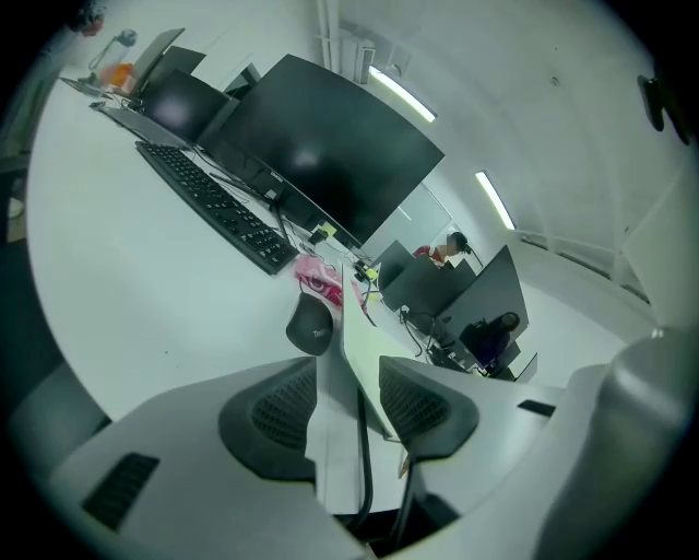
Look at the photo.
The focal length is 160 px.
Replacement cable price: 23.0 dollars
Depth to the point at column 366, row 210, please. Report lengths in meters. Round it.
Approximately 0.4 m.
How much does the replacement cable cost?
The replacement cable costs 23.0 dollars.
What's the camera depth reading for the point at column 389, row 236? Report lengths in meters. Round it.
Approximately 3.2 m.
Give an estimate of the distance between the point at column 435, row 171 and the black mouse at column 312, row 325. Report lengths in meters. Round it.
Approximately 3.9 m.
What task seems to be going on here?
The gripper seems to be handling a thin, pale, flat item over a desk, though the exact goal isn't clear.
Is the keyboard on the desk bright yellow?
No, the keyboard is black.
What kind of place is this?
An office with computer desks
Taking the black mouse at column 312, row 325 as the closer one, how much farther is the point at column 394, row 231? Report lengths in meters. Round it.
Approximately 3.0 m.
